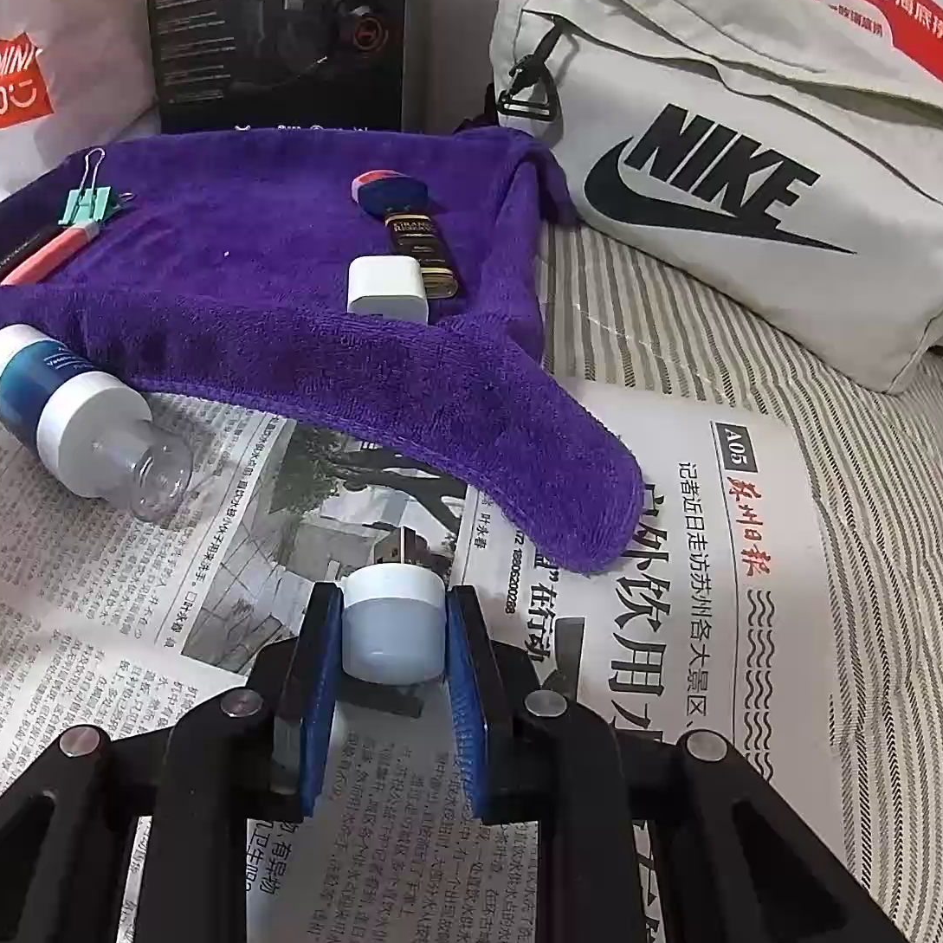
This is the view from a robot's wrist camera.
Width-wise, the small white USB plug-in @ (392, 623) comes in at 0.021 meters.
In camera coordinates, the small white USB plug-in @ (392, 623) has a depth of 0.106 meters.
